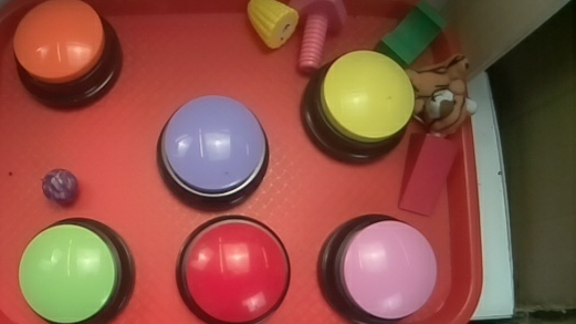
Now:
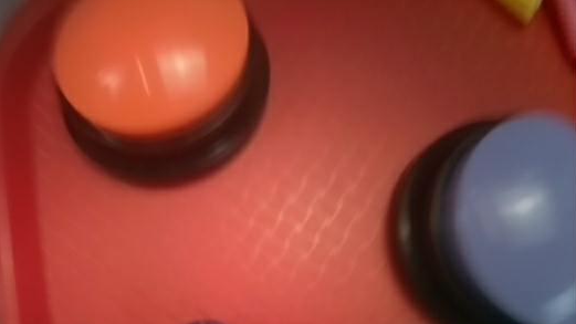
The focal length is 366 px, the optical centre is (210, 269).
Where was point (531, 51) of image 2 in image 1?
[270, 69]
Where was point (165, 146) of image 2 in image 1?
[60, 87]
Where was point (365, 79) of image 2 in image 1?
[172, 73]
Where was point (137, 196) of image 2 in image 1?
[48, 112]
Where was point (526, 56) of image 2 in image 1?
[265, 72]
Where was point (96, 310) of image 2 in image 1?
[17, 164]
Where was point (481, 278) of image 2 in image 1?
[176, 161]
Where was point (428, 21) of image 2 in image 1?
[214, 48]
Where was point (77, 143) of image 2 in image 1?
[22, 80]
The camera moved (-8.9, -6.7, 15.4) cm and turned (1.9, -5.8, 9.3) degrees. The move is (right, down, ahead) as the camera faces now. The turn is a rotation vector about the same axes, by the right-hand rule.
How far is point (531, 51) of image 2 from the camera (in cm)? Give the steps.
Match in image 1: (270, 69)
Lens distortion: too large to triangulate
Depth by eye ≈ 14.0 cm
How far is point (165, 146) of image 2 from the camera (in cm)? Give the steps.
Match in image 1: (60, 87)
Lens distortion: too large to triangulate
Depth by eye ≈ 12.7 cm
